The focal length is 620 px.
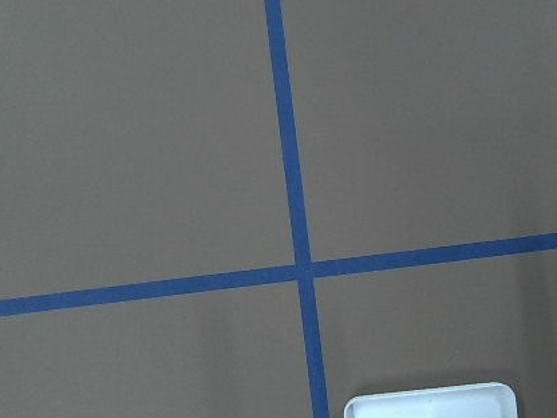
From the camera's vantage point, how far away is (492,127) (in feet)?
1.275

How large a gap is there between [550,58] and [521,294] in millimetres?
152

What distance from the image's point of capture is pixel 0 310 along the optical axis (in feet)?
1.325

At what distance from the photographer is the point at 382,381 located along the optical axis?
0.382m

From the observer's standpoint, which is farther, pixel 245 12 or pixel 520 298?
pixel 245 12

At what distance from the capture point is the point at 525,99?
1.273 feet

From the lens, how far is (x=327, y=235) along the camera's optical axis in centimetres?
39.2

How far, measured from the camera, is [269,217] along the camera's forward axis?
15.56 inches

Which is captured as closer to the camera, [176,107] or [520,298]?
[520,298]

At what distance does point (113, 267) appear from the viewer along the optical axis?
0.401 metres

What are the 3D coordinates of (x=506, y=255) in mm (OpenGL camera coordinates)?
(144, -29, -382)

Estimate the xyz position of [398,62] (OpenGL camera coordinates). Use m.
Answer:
(0.076, 0.093, -0.396)

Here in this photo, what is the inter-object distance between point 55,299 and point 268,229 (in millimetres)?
140

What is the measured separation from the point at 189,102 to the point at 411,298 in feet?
0.613

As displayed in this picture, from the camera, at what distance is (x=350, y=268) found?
0.389 m

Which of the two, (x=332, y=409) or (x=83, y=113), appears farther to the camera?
(x=83, y=113)

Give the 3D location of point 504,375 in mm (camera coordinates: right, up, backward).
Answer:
(142, -105, -376)

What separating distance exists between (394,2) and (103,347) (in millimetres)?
285

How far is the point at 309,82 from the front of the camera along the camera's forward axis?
0.399 m

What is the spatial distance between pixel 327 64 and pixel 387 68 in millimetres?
38

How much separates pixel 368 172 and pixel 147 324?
0.169 meters
